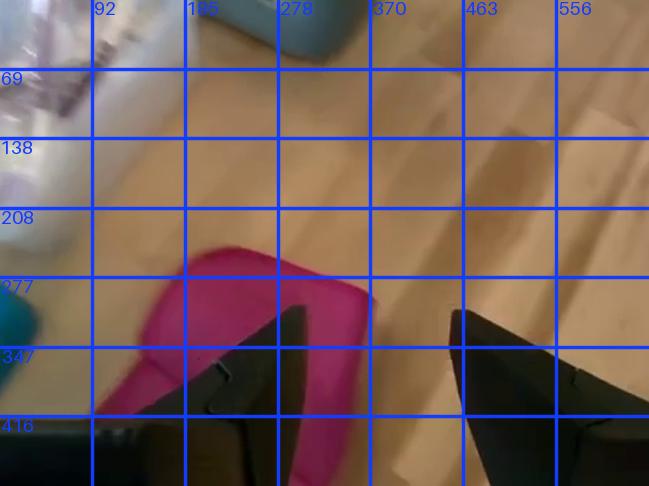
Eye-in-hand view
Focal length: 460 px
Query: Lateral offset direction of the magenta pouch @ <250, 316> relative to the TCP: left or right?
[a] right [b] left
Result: [b]
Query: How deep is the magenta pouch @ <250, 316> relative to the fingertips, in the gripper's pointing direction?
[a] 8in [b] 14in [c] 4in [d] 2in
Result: [c]
